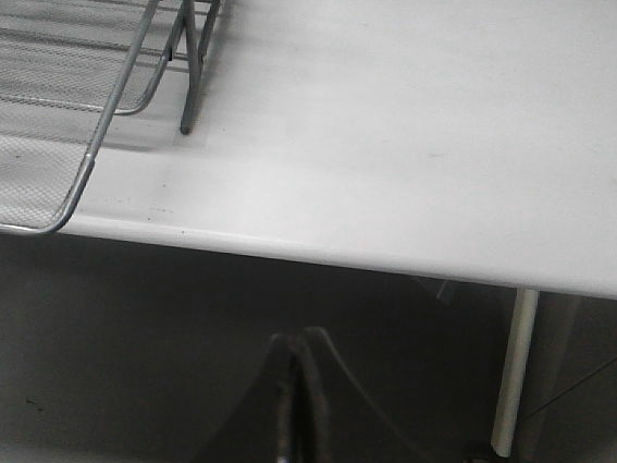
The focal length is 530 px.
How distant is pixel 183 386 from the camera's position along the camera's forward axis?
1072 mm

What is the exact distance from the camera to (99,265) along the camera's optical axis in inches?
46.57

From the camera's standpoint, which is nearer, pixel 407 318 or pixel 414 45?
pixel 414 45

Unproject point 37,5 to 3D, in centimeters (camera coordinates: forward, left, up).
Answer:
(57.2, 29.1, 24.2)

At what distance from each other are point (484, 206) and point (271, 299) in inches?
29.11

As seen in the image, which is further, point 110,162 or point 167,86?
point 167,86

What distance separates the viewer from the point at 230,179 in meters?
0.48

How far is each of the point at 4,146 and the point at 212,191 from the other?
19.8 centimetres

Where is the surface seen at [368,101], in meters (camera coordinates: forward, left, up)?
(0.546, -0.061, 0.132)

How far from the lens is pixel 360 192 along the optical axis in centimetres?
48.1

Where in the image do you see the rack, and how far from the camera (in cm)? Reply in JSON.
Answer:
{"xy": [88, 158], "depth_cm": 36.2}

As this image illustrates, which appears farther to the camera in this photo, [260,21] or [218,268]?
[218,268]

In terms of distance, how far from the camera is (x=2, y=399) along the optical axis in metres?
1.05

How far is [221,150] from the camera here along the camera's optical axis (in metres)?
0.50

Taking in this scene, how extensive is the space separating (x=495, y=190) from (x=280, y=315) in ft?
2.39

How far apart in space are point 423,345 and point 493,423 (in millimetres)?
192

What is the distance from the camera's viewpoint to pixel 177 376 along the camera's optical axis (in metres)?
1.08

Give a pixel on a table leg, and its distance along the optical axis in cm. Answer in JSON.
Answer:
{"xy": [514, 370], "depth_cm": 91.3}

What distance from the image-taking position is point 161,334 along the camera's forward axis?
1.12 meters
